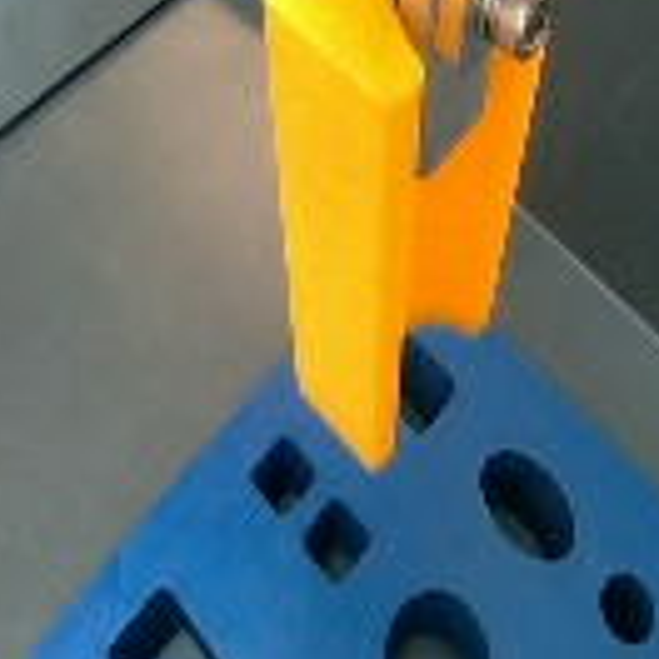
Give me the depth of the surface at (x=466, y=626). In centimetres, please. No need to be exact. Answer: About 34 centimetres
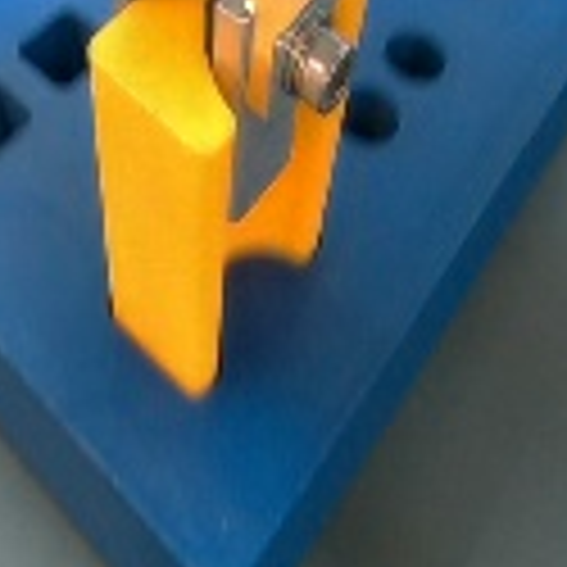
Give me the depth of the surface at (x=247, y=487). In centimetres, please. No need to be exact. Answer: About 15 centimetres
